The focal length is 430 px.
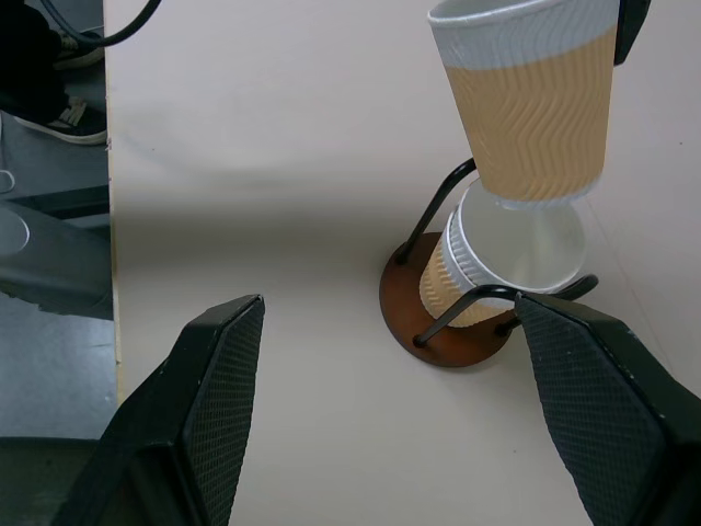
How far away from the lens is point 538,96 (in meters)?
0.159

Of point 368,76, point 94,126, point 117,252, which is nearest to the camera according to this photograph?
point 117,252

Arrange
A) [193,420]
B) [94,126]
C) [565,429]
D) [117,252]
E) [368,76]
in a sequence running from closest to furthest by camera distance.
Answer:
[193,420], [565,429], [117,252], [368,76], [94,126]

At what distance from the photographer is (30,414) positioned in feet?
3.320

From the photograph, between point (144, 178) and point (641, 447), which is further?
point (144, 178)

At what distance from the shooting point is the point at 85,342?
1.098m

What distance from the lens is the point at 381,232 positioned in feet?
1.128

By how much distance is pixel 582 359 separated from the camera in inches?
3.01

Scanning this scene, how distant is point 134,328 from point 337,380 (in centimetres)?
14.3

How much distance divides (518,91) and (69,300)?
468mm

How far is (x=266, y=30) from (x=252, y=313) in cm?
39.5

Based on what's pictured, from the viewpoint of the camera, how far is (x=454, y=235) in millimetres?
232

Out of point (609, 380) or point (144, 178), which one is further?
point (144, 178)

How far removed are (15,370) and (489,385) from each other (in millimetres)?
1184

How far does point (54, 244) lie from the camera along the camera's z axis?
1.388 ft

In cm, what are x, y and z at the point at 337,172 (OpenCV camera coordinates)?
(-0.5, -7.4, 36.0)

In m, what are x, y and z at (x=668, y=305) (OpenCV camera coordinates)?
(0.271, 0.037, 0.355)

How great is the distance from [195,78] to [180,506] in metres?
0.387

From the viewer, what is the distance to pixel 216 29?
1.316 feet

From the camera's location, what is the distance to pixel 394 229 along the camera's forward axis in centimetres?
34.6

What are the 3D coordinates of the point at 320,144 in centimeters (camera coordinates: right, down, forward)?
(-2.0, -10.0, 36.8)

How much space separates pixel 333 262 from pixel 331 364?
7.6 cm

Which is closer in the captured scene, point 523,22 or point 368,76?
point 523,22
